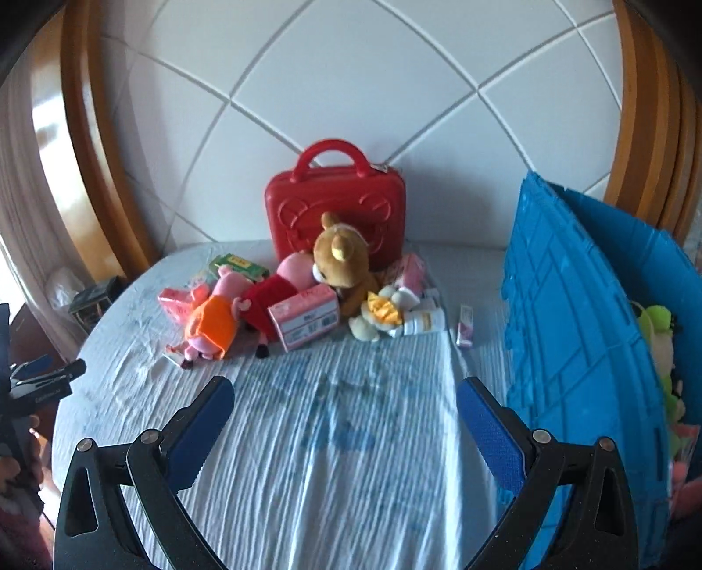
- the blue box @ 571,307 depth estimate: 19.0 cm
- the point at 183,472 z-depth: 6.1 cm
- est. distance the blue box @ 571,307 to the point at 358,137: 56.3 cm
- depth at the point at 358,137: 55.4 cm
- the point at 556,278 camera depth: 23.0 cm
- camera proximity the point at 300,525 vs the point at 196,418: the point at 196,418
